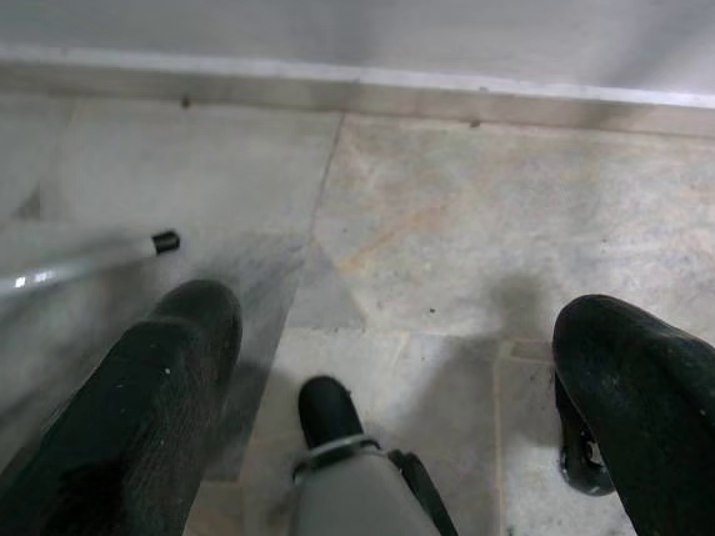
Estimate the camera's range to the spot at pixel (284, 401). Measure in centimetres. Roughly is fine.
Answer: Roughly 64 cm from the viewpoint.
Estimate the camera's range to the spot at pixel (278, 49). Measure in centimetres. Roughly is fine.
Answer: Roughly 58 cm from the viewpoint.
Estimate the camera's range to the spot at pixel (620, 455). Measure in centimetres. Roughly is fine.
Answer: Roughly 8 cm from the viewpoint.
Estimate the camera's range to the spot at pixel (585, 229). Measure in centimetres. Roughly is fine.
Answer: Roughly 68 cm from the viewpoint.
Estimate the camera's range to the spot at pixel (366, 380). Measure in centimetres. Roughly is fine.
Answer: Roughly 65 cm from the viewpoint.
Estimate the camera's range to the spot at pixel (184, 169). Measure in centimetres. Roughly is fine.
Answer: Roughly 68 cm from the viewpoint.
